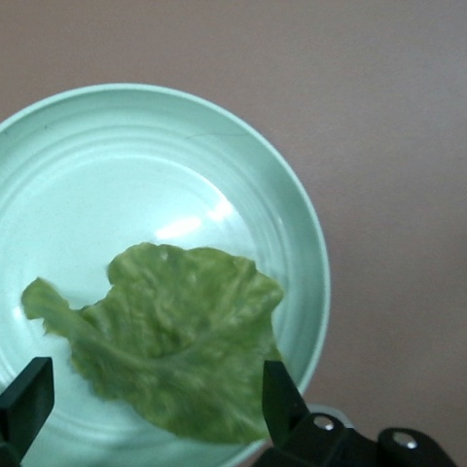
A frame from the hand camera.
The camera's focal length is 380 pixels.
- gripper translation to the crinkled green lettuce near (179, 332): right 0.9 centimeters, up 1.3 centimeters and forward 2.6 centimeters
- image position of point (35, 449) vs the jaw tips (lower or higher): lower
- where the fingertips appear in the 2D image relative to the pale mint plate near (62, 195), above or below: below
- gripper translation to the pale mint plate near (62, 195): left 5.4 centimeters, up 8.1 centimeters and forward 4.5 centimeters
